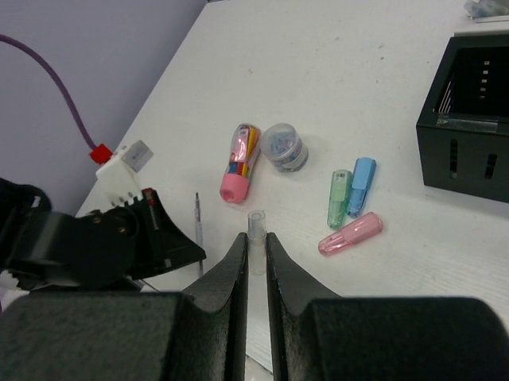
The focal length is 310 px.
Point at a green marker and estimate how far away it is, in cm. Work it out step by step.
Location: (342, 178)
Endpoints: (336, 229), (342, 170)
Span in pixels = sqrt((342 - 336)^2 + (229 - 170)^2) = 59 px
Real span ≈ 8.4 cm
Depth = focal length * real span / span in pixels = 310 * 8.4 / 59 = 44.1 cm
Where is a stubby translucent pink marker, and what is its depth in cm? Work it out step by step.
Location: (368, 225)
Endpoints: (319, 249), (379, 219)
Span in pixels = sqrt((379 - 319)^2 + (249 - 219)^2) = 67 px
Real span ≈ 8.5 cm
Depth = focal length * real span / span in pixels = 310 * 8.5 / 67 = 39.3 cm
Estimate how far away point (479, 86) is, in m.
0.327
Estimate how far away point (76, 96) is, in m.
0.723
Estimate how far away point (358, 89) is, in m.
0.499
